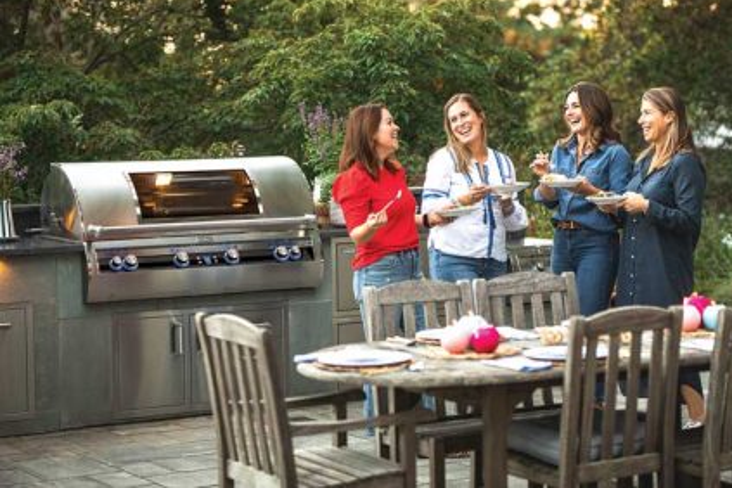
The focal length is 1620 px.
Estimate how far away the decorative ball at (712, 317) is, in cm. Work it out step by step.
Edges: (715, 304), (706, 329)
Actual size ≈ 9.7 cm
Size in the image = √((715 − 706)² + (329 − 304)²) = 27 px
Distance from the camera = focal length × actual size / size in the image = 1620 × 9.7 / 27 = 582.0 cm
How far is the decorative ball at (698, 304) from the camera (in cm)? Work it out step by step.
Edges: (683, 300), (712, 303)
Actual size ≈ 11.1 cm
Size in the image = √((712 − 683)² + (303 − 300)²) = 29 px
Distance from the camera = focal length × actual size / size in the image = 1620 × 11.1 / 29 = 620.1 cm
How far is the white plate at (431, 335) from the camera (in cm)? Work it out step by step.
Edges: (415, 333), (441, 336)
Actual size ≈ 9.5 cm
Size in the image = √((441 − 415)² + (336 − 333)²) = 26 px
Distance from the camera = focal length × actual size / size in the image = 1620 × 9.5 / 26 = 591.9 cm
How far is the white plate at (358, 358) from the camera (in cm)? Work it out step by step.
Edges: (317, 356), (412, 356)
Actual size ≈ 31.6 cm
Size in the image = 412 − 317 = 95 px
Distance from the camera = focal length × actual size / size in the image = 1620 × 31.6 / 95 = 538.9 cm
